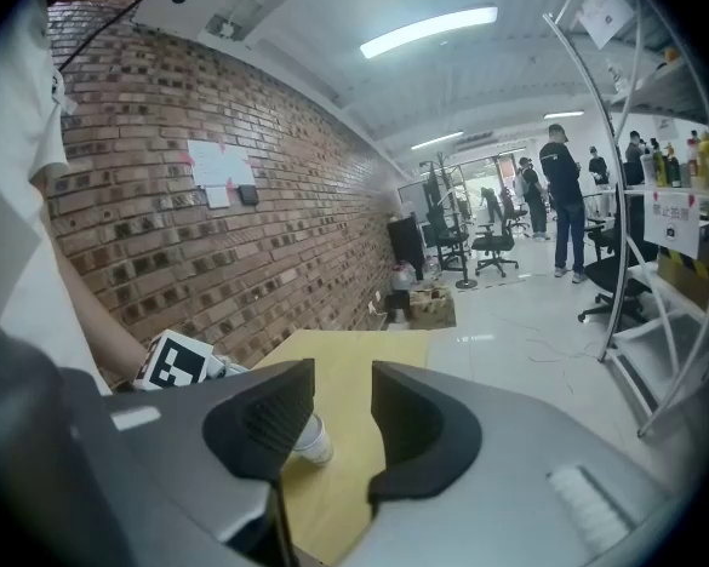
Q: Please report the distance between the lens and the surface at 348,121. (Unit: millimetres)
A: about 1914 millimetres
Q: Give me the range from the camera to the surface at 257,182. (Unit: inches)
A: about 28.9 inches
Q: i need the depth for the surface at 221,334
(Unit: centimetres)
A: about 54.9 centimetres
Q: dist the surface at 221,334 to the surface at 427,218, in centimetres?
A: about 334.6 centimetres
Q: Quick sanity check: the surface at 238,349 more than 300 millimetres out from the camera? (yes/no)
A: yes
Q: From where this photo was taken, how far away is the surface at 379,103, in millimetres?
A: about 2043 millimetres
